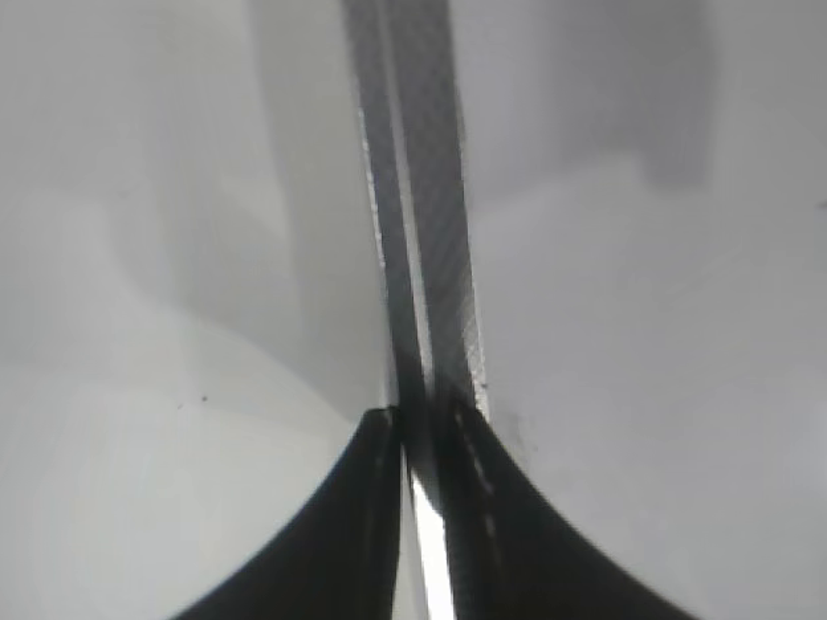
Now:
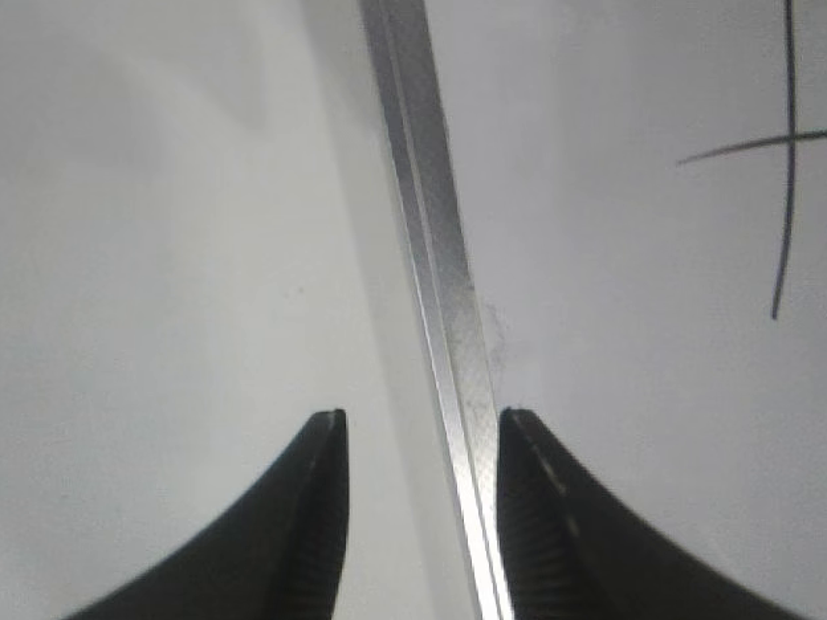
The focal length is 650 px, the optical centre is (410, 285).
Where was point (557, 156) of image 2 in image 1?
[630, 225]
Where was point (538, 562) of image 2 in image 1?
on the gripper
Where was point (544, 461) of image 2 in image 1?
on the gripper
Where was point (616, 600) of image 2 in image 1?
on the gripper
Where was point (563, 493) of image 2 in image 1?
on the gripper
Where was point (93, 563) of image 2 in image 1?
out of view
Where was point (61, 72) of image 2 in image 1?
out of view
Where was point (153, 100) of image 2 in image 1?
out of view
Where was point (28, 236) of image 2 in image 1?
out of view
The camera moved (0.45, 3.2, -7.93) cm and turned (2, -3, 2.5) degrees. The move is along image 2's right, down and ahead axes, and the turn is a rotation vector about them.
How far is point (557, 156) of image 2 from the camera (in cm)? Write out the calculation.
In image 1: (630, 225)
Lens distortion: small
With the camera's turn undone = (630, 225) rotated by (-2, 3, -2.5) degrees = (666, 236)
Disparity in x = 666 - 557 = 109 px
Pixels from centre = 666 - 410 = 256 px
Depth = (focal length · move right - pixels from centre · move ahead) / disparity = (650 · 0.45 - 256 · (-7.93)) / 109 = (292.5 - (-2030.08)) / 109 = 2322.58 / 109 = 21.3 cm
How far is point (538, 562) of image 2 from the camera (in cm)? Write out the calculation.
In image 1: it moves with the camera, so can't triangulate
Depth by eye ≈ 8.9 cm
